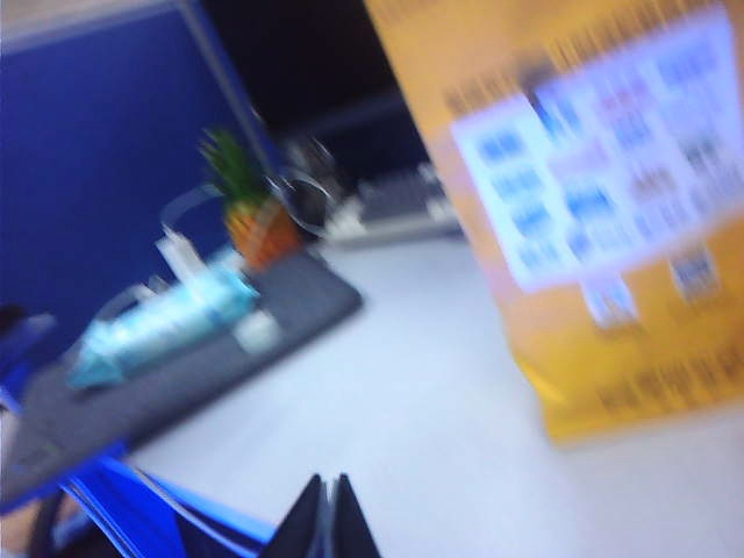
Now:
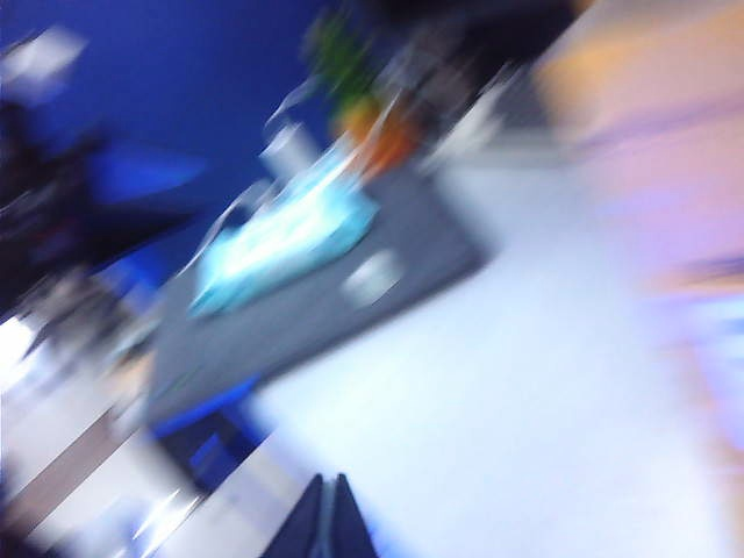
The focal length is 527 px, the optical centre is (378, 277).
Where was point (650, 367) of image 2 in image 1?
[486, 347]
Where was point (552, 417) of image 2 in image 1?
[414, 394]
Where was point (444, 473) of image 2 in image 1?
[324, 455]
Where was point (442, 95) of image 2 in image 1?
[318, 206]
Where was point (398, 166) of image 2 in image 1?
[280, 260]
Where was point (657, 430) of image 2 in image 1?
[493, 381]
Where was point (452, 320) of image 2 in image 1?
[330, 353]
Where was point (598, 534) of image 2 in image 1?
[453, 456]
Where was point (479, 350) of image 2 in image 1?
[353, 367]
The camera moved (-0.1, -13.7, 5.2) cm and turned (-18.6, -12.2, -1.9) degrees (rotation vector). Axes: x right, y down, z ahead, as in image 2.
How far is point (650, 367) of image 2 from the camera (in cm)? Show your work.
Match in image 1: (486, 347)
Lens distortion: small
Corrected for the turn = (486, 347) rotated by (18.6, 12.2, 1.9) degrees = (613, 178)
Disparity in y = 178 - 367 = -189 px
Pixels from centre = 178 - 277 = -99 px
Depth = (focal length * move down - pixels from centre * move ahead) / disparity = (527 * (-13.7) - (-99) * 5.2) / (-189) = (-7219.9 - (-514.8)) / (-189) = -6705.1 / (-189) = 35.5 cm
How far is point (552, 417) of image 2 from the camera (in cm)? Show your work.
Match in image 1: (414, 394)
Lens distortion: small
Corrected for the turn = (414, 394) rotated by (18.6, 12.2, 1.9) degrees = (528, 224)
Disparity in y = 224 - 417 = -193 px
Pixels from centre = 224 - 277 = -53 px
Depth = (focal length * move down - pixels from centre * move ahead) / disparity = (527 * (-13.7) - (-53) * 5.2) / (-193) = (-7219.9 - (-275.6)) / (-193) = -6944.3 / (-193) = 36.0 cm
